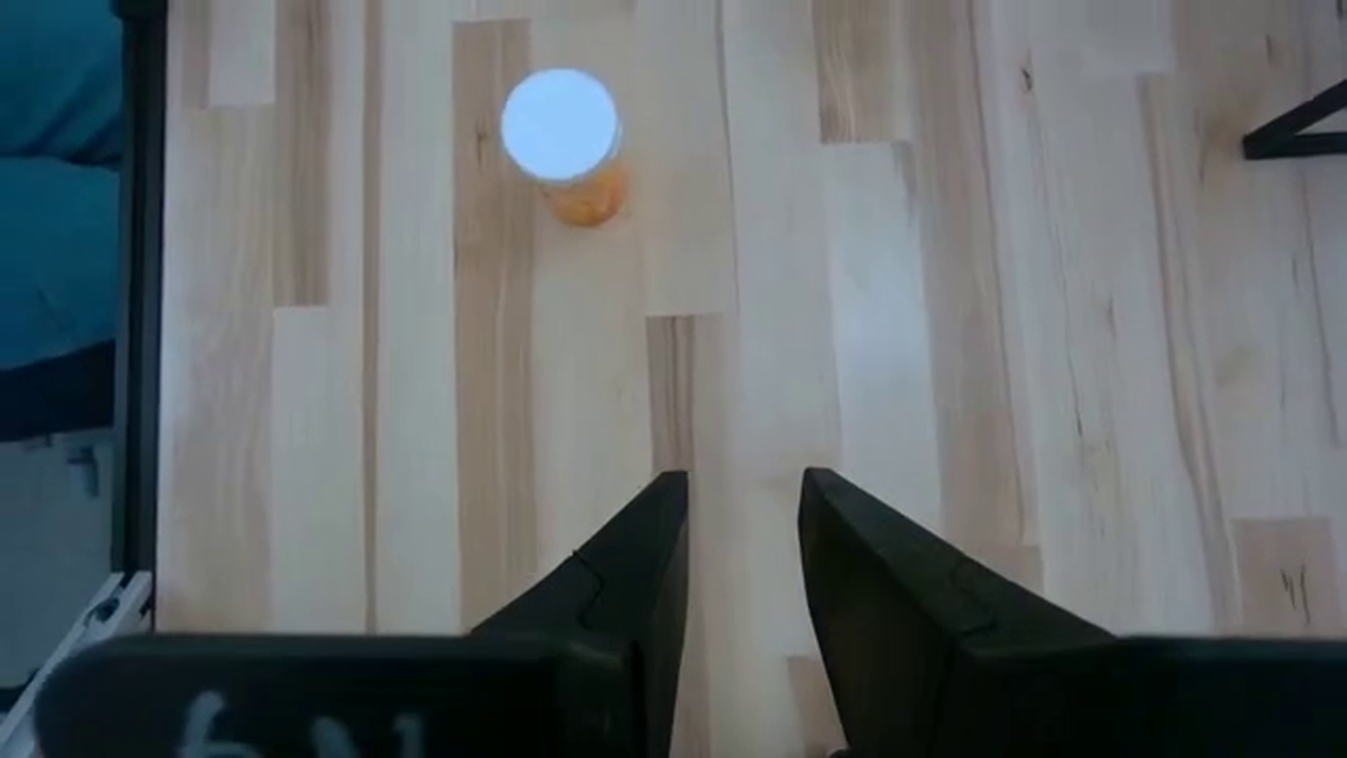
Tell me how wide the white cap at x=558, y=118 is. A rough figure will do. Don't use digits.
Five centimetres
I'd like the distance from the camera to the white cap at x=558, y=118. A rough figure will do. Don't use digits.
Twenty-six centimetres
